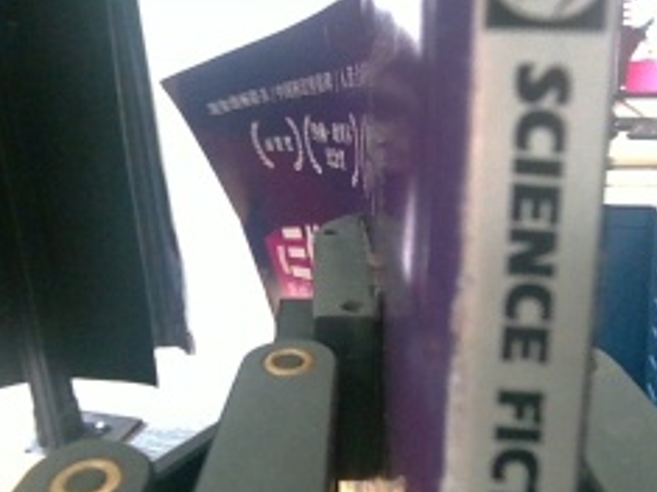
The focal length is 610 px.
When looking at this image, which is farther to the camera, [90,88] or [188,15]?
[188,15]

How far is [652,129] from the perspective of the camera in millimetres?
1536

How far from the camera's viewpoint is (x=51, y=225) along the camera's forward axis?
1.54 meters

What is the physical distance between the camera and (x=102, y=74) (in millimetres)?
1403

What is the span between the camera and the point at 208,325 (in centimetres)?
213.1

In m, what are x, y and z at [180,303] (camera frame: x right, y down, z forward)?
(-0.506, 0.195, 2.100)

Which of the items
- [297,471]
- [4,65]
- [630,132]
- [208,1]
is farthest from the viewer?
[208,1]

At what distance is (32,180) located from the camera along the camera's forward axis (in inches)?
59.45

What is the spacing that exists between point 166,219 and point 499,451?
80.31 inches

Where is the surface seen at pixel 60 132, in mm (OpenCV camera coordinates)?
(-643, -273, 1459)

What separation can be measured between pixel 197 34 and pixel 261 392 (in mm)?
1991

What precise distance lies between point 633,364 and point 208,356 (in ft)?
6.25

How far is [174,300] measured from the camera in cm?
208.9

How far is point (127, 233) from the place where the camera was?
59.62 inches

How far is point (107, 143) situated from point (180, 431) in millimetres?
829

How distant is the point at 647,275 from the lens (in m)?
0.35
